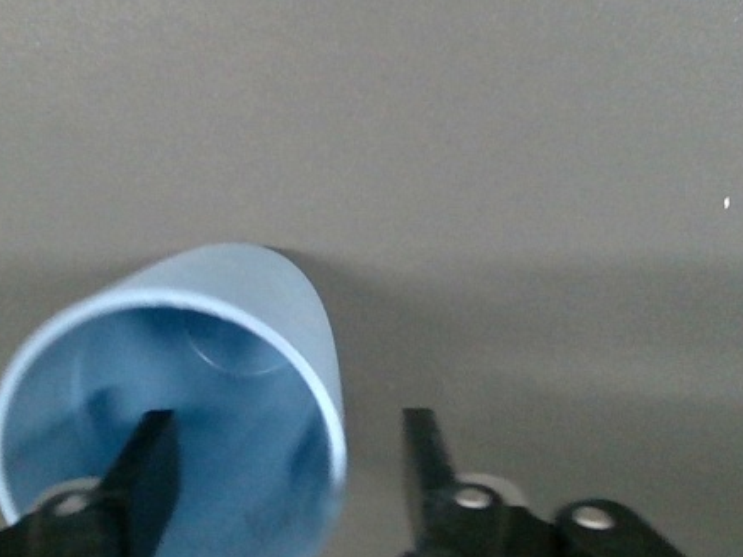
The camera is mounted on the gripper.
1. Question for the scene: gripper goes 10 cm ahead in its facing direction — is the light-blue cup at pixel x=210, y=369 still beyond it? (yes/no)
no
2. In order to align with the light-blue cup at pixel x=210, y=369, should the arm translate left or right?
left
